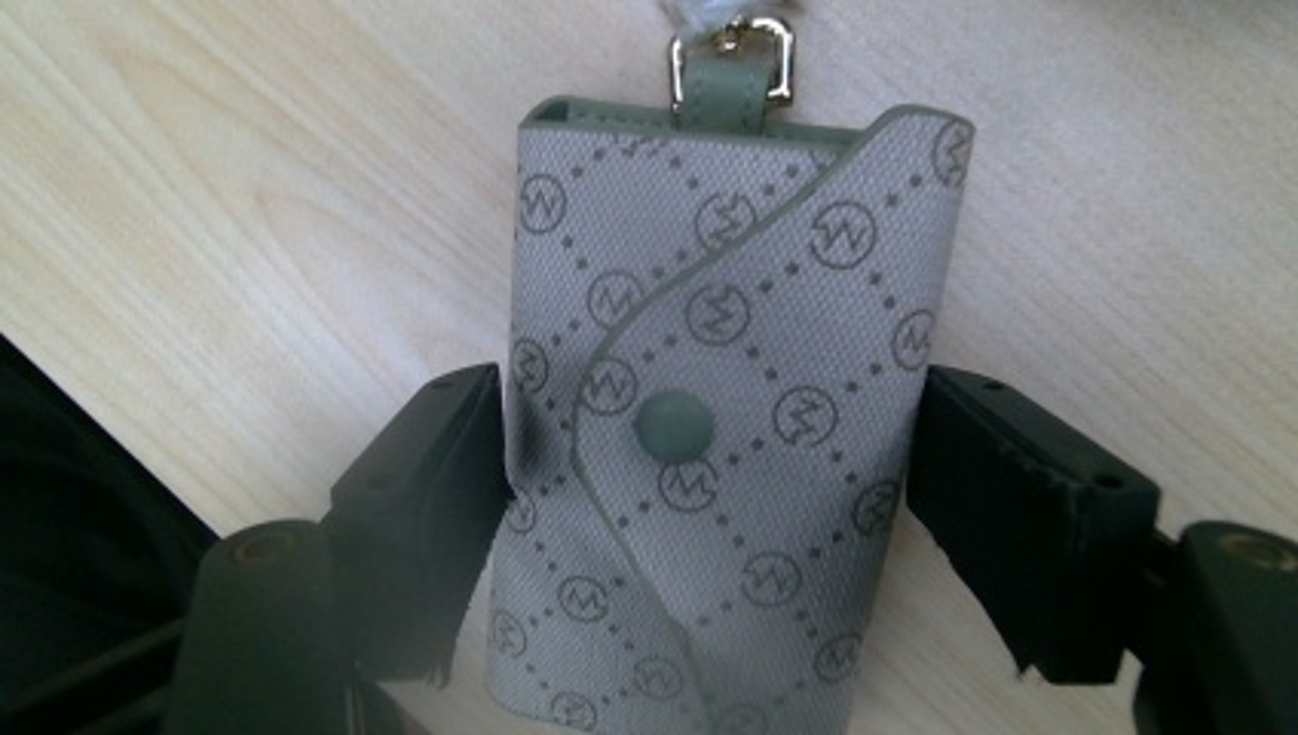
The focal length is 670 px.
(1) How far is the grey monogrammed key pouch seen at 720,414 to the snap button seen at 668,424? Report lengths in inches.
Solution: About 0.3 inches
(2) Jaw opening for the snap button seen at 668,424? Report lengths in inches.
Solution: About 0.4 inches
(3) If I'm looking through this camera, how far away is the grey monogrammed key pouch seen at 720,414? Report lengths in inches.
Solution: About 3.5 inches
